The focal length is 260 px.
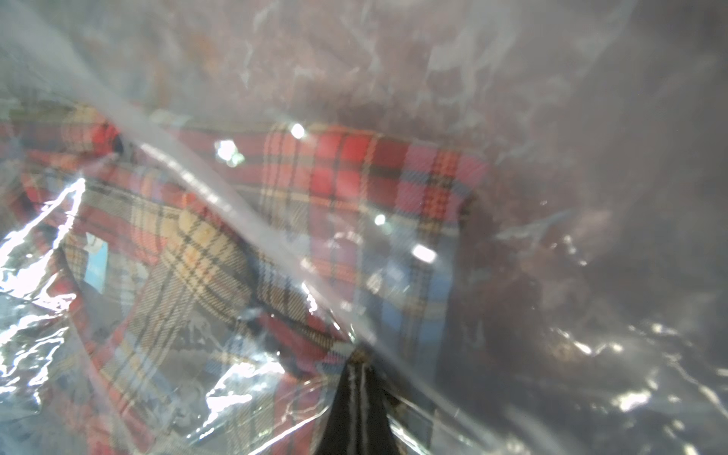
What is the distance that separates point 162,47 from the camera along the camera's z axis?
4.36 inches

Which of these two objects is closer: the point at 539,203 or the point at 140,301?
the point at 539,203

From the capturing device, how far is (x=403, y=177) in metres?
0.08

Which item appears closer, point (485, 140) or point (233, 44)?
point (485, 140)

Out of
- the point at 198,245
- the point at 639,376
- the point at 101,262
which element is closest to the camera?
the point at 639,376

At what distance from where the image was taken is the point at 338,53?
87mm

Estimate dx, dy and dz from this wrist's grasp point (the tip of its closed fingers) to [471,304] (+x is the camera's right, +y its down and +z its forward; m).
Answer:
(0.038, -0.027, -0.010)

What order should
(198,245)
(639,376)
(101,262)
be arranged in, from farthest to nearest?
(101,262) → (198,245) → (639,376)

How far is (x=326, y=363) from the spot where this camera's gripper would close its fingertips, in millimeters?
16

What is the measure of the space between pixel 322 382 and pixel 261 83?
4.42 inches

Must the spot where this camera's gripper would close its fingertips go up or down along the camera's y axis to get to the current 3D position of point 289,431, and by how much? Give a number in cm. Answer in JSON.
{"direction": "down", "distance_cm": 3.3}

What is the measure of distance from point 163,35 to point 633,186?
0.17m

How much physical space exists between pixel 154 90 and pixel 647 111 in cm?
17.2

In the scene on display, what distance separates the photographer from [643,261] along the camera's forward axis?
67mm

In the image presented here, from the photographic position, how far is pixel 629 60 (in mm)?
63

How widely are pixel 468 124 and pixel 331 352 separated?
0.299 ft

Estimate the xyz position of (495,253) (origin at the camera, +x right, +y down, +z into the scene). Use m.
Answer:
(0.043, 0.007, 0.080)

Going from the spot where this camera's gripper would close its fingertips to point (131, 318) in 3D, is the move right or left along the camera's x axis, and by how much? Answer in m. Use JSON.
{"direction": "left", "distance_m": 0.107}

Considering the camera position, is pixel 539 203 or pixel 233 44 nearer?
pixel 539 203

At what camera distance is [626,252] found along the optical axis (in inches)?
2.67

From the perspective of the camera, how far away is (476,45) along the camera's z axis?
0.07m

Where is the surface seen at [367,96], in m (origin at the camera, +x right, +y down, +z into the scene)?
(0.003, -0.041, 0.085)

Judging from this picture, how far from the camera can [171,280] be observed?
0.10 meters

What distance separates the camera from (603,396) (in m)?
0.07

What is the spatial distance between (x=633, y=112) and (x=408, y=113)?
5.7 centimetres

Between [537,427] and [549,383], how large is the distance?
0.01 metres

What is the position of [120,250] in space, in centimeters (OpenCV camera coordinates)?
(-10.7, 0.9, 11.5)
